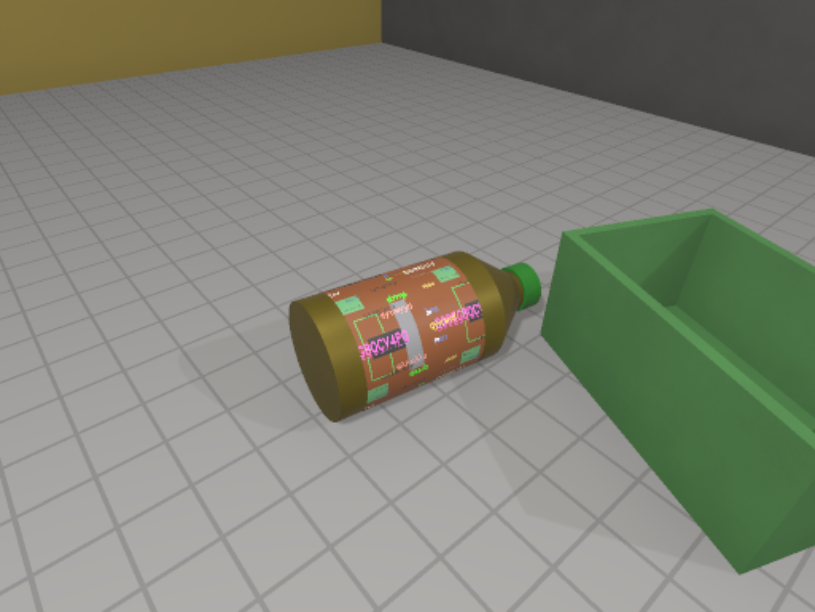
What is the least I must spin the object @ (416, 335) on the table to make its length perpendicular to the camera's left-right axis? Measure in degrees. 58
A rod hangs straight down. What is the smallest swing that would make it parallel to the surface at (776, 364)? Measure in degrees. 0
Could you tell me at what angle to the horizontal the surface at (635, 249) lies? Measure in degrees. 90
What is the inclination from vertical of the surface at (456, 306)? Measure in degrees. 46
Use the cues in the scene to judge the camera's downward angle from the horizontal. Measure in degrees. 37
